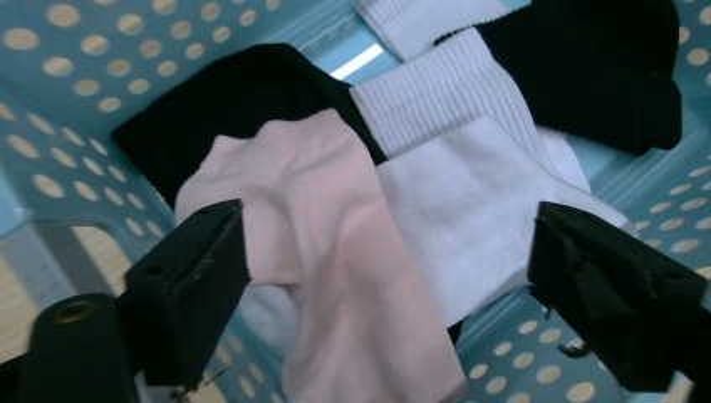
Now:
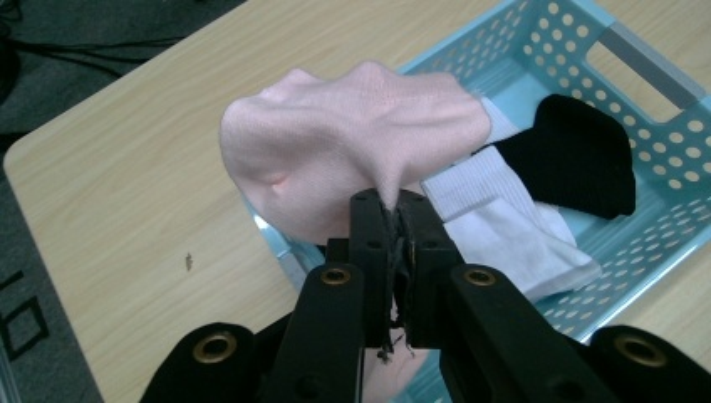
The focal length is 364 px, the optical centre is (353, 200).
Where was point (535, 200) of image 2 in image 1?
[537, 123]
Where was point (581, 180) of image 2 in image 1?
[609, 90]
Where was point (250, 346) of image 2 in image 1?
on the gripper
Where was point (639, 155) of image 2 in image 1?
[689, 55]
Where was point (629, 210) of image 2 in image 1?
[670, 142]
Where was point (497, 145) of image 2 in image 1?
[479, 28]
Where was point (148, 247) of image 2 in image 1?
out of view
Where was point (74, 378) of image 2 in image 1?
out of view
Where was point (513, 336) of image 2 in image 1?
on the gripper
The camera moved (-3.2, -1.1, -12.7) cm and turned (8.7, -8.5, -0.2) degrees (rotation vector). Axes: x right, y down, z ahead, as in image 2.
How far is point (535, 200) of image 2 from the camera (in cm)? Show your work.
In image 1: (537, 123)
Lens distortion: small
Without the rotation = (537, 123) rotated by (-8.7, 8.5, 0.2) degrees = (606, 176)
Disparity in x = 606 - 535 = 71 px
Pixels from centre = 606 - 353 = 253 px
Depth = (focal length * move right - pixels from centre * move ahead) / disparity = (364 * (-3.2) - 253 * (-12.7)) / 71 = (-1164.8 - (-3213.1)) / 71 = 2048.3 / 71 = 28.8 cm
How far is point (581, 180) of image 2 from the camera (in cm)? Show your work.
In image 1: (609, 90)
Lens distortion: small
Without the rotation = (609, 90) rotated by (-8.7, 8.5, 0.2) degrees = (688, 139)
Disparity in x = 688 - 581 = 107 px
Pixels from centre = 688 - 353 = 335 px
Depth = (focal length * move right - pixels from centre * move ahead) / disparity = (364 * (-3.2) - 335 * (-12.7)) / 107 = (-1164.8 - (-4254.5)) / 107 = 3089.7 / 107 = 28.9 cm
